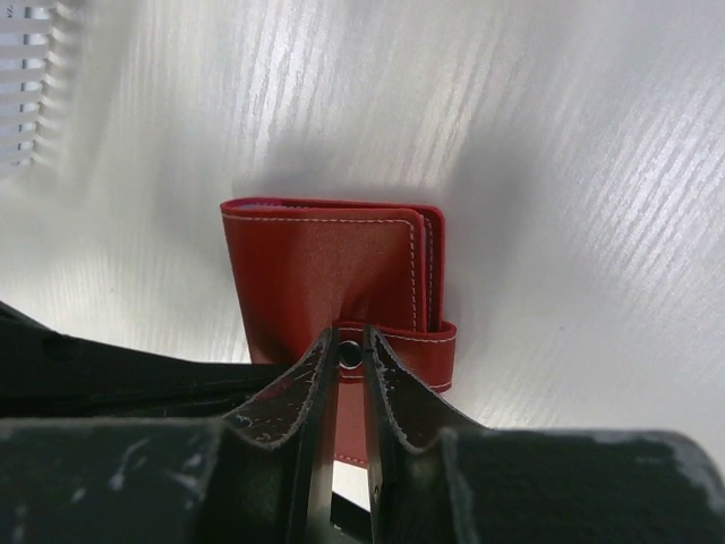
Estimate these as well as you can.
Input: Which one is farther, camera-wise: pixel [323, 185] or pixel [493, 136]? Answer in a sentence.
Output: I think pixel [323, 185].
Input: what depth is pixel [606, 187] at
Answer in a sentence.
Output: Its depth is about 119 millimeters.
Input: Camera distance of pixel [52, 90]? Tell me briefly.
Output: 178 millimeters or so.
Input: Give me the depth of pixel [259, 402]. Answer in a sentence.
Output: I'd estimate 84 millimeters.
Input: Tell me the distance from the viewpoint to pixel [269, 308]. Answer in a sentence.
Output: I'd estimate 161 millimeters.
